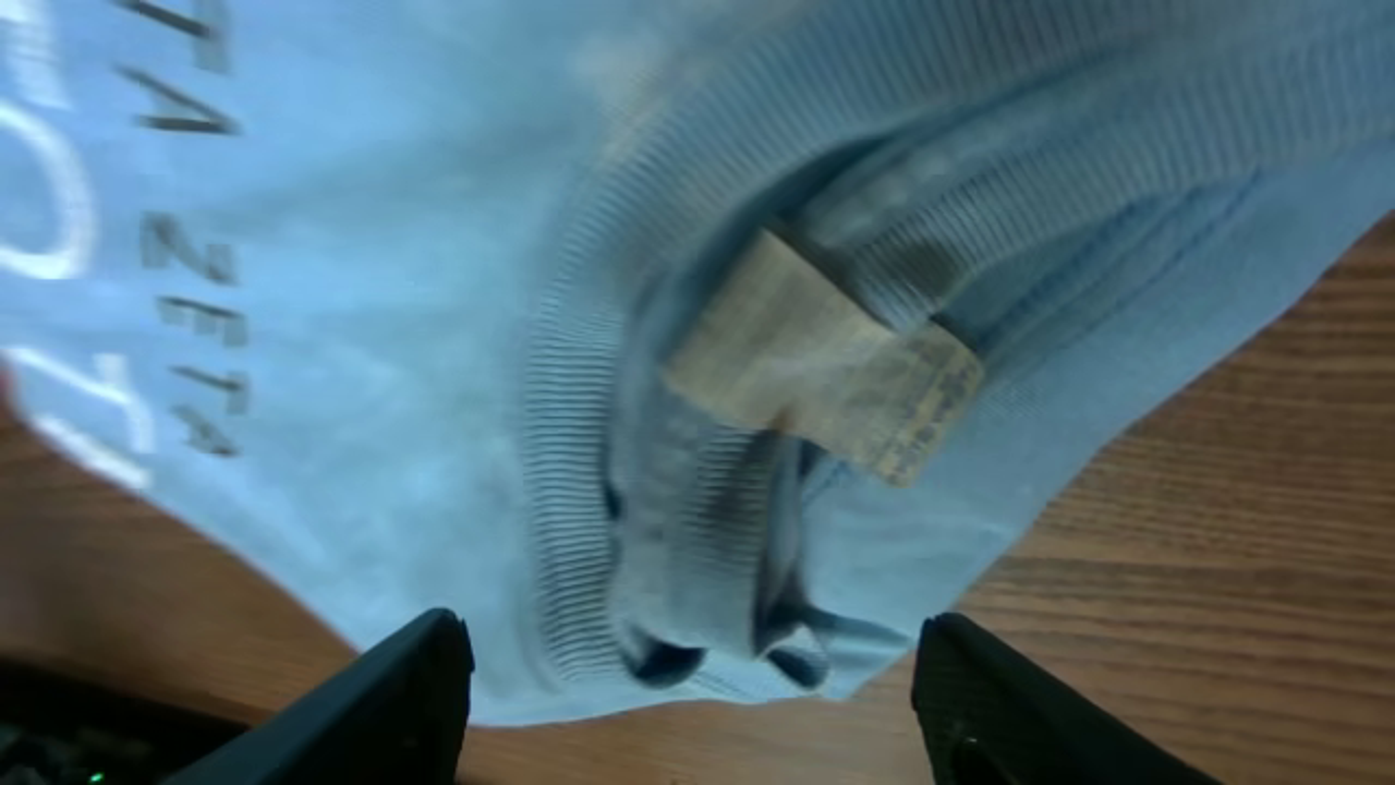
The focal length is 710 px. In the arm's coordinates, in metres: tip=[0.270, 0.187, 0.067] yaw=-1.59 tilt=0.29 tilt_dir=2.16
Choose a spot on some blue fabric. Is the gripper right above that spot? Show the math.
Blue fabric: pixel (452, 315)
Spot straight below the gripper: (747, 456)
Error right in the picture ≈ -0.060 m
Error up in the picture ≈ 0.016 m
Picture right, in the arm's axes = (cos(yaw), sin(yaw)) = (cos(-1.59), sin(-1.59)) = (-0.019, -1.000)
Picture up, in the arm's axes = (-sin(yaw), cos(yaw)) = (1.000, -0.019)
Move = error right × picture right + error up × picture up = -0.060 × (-0.019, -1.000) + 0.016 × (1.000, -0.019) = (0.017, 0.060) m
Target = tip + move = (0.270, 0.187) + (0.017, 0.060) = (0.287, 0.247) m
Length of the move = √(0.017² + 0.060²) = 0.062 m
Lined up (within 0.02 m)? 0.062 ≥ 0.02, so no
